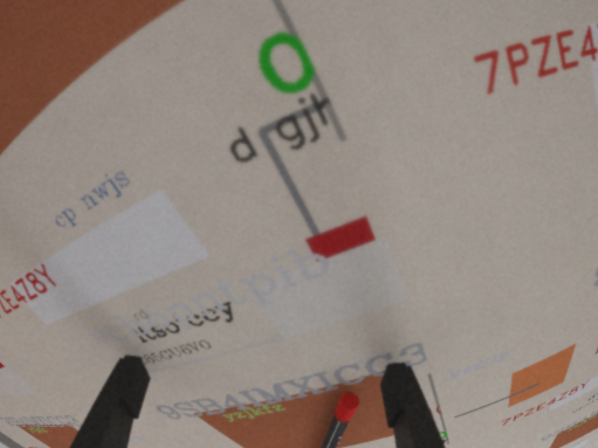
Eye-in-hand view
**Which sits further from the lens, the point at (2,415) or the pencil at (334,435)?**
The point at (2,415) lies farther out.

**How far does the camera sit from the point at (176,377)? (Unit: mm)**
Looks like 131 millimeters.

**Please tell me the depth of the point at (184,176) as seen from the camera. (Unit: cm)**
I'd say 8.4 centimeters.

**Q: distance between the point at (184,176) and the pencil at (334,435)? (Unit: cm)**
My estimate is 13.8 centimeters.

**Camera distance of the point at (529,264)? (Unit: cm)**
Approximately 10.2 centimeters.

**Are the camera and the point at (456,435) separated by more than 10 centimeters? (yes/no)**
Yes.

